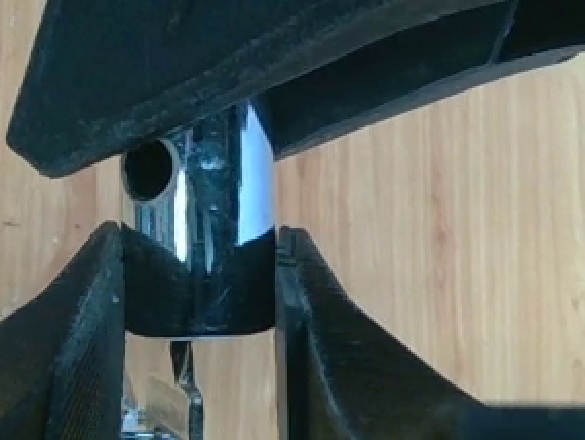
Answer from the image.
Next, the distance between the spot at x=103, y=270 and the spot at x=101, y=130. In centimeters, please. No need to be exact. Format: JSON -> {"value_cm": 2}
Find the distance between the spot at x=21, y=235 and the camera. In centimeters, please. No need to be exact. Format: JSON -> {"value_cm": 32}
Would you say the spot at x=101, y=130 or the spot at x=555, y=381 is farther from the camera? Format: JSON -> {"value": "spot at x=555, y=381"}
